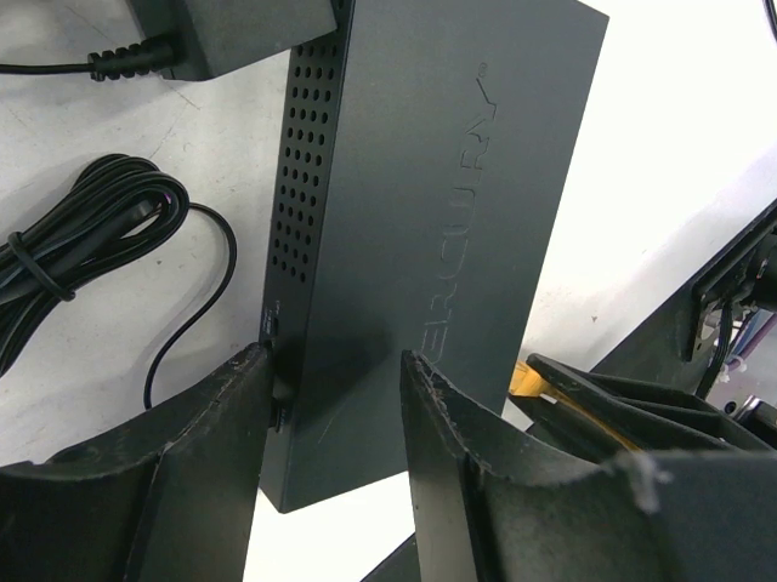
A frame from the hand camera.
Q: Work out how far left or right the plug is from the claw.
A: 20 mm to the left.
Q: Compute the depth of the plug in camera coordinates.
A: 98 mm.
